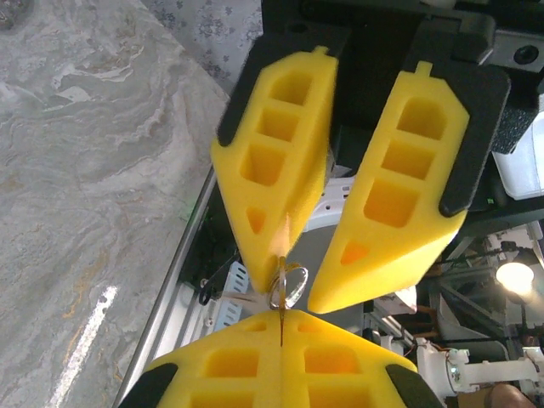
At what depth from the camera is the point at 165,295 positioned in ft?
1.336

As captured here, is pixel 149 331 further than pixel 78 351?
Yes

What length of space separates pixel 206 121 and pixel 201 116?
12 mm

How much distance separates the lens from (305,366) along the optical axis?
0.213 feet

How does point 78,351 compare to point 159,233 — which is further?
point 159,233

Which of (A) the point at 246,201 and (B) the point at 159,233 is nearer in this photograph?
(A) the point at 246,201

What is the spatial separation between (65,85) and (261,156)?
1.293ft

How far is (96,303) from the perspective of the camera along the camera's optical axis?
1.135 ft

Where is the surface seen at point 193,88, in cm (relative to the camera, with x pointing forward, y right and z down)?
(55.2, -12.8, -19.1)

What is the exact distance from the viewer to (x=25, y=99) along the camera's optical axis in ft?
1.138

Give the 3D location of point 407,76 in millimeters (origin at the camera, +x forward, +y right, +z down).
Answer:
(89, 37, -34)

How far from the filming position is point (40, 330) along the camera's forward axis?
0.302 meters

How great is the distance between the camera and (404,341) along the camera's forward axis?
37.76 inches

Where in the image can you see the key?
(280, 308)

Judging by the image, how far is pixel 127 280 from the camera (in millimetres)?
379

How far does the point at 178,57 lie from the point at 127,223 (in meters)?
0.301

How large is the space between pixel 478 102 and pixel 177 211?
0.419 meters

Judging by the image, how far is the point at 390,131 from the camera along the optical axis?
8.5 cm
